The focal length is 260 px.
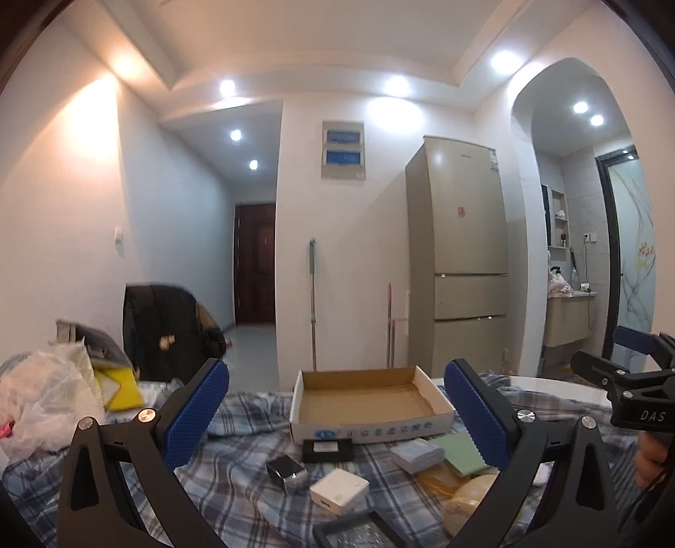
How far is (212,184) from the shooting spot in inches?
128.33

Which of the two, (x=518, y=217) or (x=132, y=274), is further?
(x=132, y=274)

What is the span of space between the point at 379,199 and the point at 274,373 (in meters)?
1.801

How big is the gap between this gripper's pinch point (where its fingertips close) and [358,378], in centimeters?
39.3

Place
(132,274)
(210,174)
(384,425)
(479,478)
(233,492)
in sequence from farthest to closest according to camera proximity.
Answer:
(210,174)
(132,274)
(384,425)
(233,492)
(479,478)

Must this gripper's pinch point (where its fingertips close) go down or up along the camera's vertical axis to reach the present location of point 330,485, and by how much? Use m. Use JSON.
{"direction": "down", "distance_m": 0.178}

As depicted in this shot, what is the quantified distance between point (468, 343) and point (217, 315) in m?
3.378

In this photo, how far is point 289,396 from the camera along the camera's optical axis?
17.88 inches

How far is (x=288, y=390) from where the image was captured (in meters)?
1.792

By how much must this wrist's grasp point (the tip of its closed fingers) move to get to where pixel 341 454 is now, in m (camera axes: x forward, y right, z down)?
(0.148, 0.006, 0.181)

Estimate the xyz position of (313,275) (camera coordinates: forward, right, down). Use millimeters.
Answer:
(1759, -165, -60)

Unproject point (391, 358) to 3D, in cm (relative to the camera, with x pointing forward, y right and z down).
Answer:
(158.8, 34.3, 47.2)

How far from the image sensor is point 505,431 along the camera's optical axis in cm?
5.7

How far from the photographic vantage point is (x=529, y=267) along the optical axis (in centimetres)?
141.3

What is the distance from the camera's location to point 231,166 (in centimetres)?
322.6

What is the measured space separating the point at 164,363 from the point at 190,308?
0.362 meters

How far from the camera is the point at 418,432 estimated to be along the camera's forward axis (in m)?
0.317

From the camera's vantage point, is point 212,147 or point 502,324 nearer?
point 502,324

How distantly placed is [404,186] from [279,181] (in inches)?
36.04

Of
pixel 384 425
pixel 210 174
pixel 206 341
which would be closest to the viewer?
pixel 384 425

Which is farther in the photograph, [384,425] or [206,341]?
[206,341]

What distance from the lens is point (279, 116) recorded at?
202.2cm

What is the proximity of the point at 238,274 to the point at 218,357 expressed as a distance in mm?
3203

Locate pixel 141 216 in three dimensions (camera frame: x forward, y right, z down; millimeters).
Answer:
(1710, -1698, -594)

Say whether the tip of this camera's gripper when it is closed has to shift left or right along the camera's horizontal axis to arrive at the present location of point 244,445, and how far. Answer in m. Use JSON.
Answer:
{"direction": "left", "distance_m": 0.133}

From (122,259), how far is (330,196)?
1.708 m

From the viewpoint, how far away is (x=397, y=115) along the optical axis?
175.2 cm
